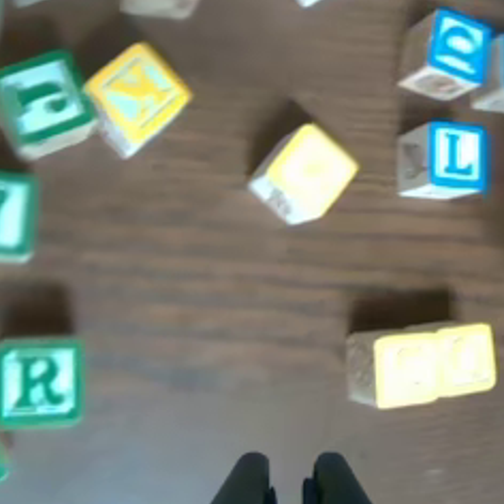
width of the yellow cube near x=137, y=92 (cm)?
3.5 centimeters, roughly.
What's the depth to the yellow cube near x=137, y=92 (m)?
0.270 meters from the camera.
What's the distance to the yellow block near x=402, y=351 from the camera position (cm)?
30.1 centimeters or so.
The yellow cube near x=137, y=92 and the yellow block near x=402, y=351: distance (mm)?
Straight line: 154 millimeters.
